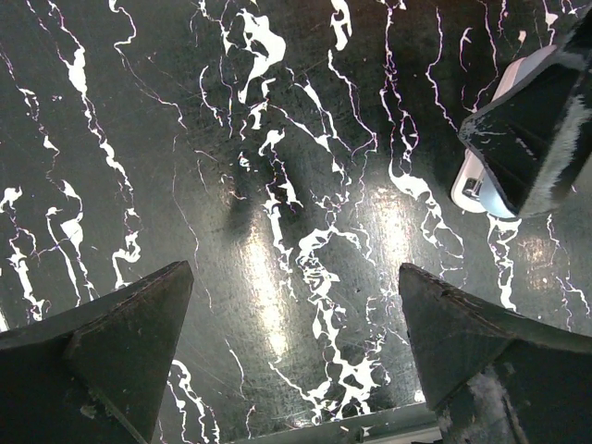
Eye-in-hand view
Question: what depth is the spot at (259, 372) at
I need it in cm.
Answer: Close to 28.2 cm.

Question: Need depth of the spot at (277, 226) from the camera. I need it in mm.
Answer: It's roughly 261 mm from the lens.

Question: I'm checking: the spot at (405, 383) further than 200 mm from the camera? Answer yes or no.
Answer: Yes

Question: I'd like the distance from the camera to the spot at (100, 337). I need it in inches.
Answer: It's 3.2 in away.

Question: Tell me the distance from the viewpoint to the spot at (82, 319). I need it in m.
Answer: The camera is 0.085 m from the spot at (82, 319).

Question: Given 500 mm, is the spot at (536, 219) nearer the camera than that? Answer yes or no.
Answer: Yes

